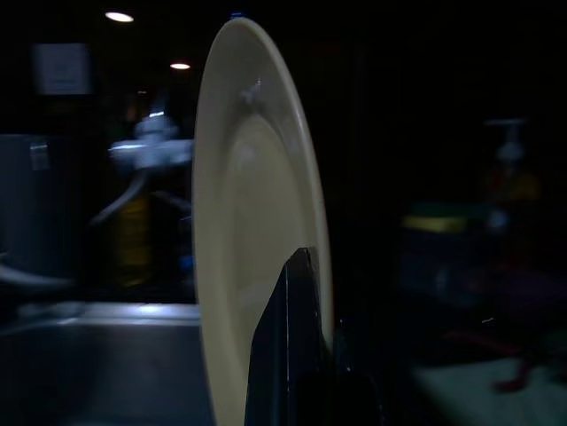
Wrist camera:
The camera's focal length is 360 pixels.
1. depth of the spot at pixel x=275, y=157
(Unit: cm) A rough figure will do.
The camera is 15 centimeters from the spot at pixel x=275, y=157.
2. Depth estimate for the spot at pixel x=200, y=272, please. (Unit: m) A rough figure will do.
Its depth is about 0.22 meters.
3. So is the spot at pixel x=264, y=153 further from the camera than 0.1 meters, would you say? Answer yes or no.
yes
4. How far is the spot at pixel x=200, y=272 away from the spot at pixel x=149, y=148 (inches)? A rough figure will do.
10 inches
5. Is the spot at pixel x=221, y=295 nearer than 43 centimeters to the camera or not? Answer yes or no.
yes
